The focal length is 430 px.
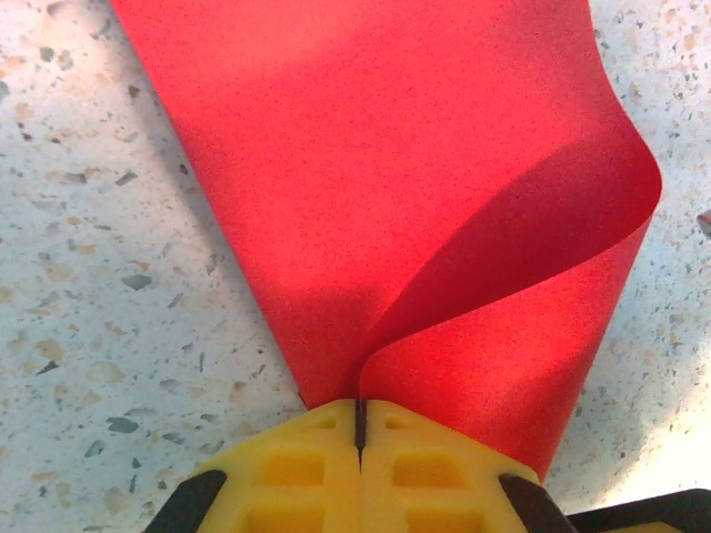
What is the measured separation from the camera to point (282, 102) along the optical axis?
0.079m

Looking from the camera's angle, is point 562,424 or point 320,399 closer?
point 320,399

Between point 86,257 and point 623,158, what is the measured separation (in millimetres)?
125

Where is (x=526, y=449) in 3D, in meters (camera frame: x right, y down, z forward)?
(0.044, 0.047, 0.110)

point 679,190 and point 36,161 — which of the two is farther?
point 679,190

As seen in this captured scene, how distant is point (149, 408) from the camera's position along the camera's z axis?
0.260ft

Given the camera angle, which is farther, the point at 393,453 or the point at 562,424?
the point at 562,424

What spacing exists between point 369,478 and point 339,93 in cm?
6.7

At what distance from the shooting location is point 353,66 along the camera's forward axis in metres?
0.083

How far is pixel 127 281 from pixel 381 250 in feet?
0.158

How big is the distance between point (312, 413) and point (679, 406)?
129 millimetres

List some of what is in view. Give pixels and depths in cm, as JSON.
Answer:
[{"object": "speckled desk", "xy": [101, 279], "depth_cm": 7.3}]

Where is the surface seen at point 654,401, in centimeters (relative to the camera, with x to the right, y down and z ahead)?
(9.4, 4.3, 13.4)

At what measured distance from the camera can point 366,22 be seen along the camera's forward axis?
8.2cm

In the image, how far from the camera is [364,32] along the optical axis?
0.083 meters

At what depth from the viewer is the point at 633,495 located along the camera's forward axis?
0.138 meters

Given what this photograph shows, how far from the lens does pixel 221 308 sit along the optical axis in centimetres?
8.1

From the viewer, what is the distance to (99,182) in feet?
0.232
